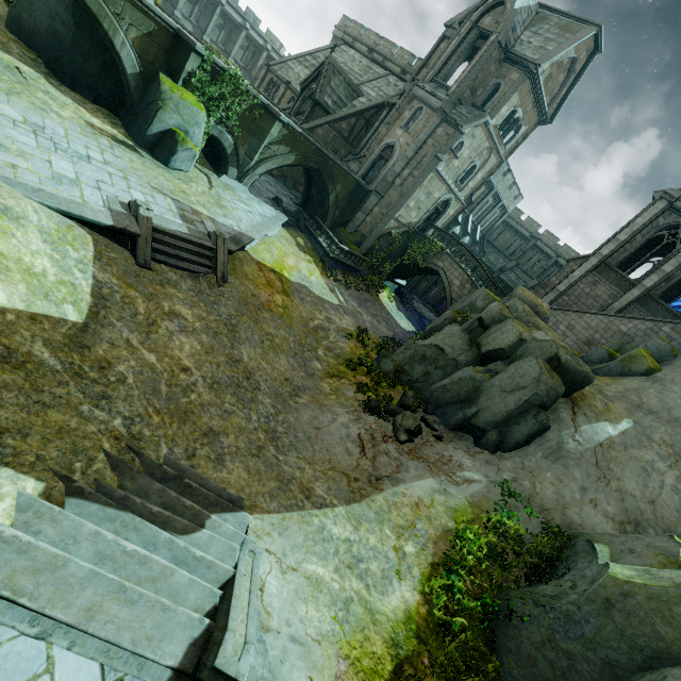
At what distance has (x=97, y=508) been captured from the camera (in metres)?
5.39

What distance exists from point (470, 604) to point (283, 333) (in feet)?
36.5

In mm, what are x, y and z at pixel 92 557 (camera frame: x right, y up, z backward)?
(-3514, -3063, -4816)

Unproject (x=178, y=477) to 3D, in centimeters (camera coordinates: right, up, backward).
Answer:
(-336, -283, -705)

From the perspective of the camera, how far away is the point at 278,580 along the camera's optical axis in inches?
271

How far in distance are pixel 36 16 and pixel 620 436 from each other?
3032 cm

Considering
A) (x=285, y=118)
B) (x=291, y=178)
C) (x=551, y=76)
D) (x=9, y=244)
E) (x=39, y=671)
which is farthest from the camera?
(x=291, y=178)

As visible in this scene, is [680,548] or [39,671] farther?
[680,548]

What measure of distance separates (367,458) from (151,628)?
764 cm

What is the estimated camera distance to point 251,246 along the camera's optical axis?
18.4 meters

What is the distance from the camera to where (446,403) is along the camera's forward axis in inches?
568

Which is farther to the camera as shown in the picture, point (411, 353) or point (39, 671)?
point (411, 353)

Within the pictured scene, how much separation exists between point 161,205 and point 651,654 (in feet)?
60.6

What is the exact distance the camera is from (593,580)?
26.9 feet

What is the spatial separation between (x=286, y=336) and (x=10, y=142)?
10.6m

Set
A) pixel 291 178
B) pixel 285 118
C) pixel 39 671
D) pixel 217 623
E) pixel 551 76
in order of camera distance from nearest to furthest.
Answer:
pixel 39 671 < pixel 217 623 < pixel 285 118 < pixel 551 76 < pixel 291 178

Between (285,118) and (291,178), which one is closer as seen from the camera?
(285,118)

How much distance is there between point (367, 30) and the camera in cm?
3578

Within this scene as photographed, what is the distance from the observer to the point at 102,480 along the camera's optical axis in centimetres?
590

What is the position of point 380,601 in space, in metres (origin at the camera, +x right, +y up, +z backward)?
(0.91, -5.98, -7.79)

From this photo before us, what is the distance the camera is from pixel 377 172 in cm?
3133

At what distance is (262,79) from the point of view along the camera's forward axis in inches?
1435

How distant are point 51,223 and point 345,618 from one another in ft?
39.1
